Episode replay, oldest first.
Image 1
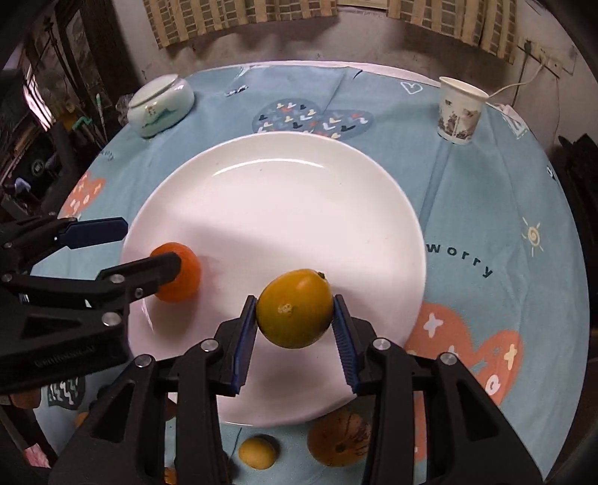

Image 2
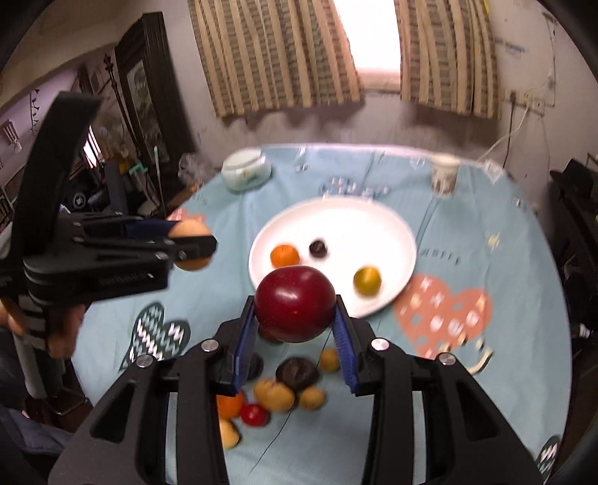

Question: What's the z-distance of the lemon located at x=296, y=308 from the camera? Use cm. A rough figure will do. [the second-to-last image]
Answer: approx. 10 centimeters

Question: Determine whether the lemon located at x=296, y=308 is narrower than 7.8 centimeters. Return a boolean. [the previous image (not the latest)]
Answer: true

